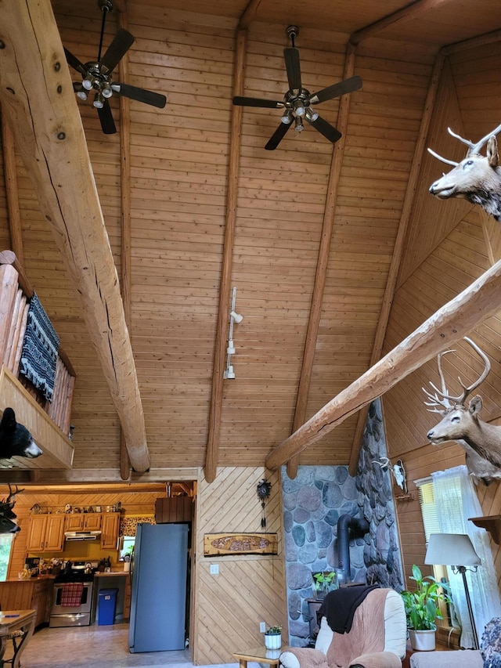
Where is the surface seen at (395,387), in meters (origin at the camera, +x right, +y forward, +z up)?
(1.95, 6.67, -0.71)

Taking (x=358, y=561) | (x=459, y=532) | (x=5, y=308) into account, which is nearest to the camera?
(x=5, y=308)

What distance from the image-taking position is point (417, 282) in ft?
20.1

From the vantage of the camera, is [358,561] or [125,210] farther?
[358,561]

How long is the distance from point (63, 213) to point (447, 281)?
4414mm

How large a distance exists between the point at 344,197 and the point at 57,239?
432 centimetres

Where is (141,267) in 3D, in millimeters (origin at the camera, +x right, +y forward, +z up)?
(-1333, 6074, 812)

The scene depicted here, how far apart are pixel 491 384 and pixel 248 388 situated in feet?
10.8

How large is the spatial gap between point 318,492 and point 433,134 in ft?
17.5

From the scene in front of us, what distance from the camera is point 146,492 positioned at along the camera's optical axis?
11.8 meters

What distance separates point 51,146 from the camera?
1.92 meters

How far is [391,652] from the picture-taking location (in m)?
3.83

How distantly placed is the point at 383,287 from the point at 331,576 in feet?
12.9

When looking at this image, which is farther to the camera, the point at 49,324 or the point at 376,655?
the point at 49,324

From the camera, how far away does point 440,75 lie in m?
5.34

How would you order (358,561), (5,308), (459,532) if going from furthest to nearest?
(358,561) > (459,532) > (5,308)

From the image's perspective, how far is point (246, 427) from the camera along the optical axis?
745 centimetres

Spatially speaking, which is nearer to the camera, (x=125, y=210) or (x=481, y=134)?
(x=481, y=134)

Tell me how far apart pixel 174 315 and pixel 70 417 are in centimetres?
185

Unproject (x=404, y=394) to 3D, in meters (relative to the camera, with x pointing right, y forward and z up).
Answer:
(2.00, 6.46, -0.78)

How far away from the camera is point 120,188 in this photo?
557cm

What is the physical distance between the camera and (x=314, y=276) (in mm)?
6445

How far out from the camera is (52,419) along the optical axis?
5.20m
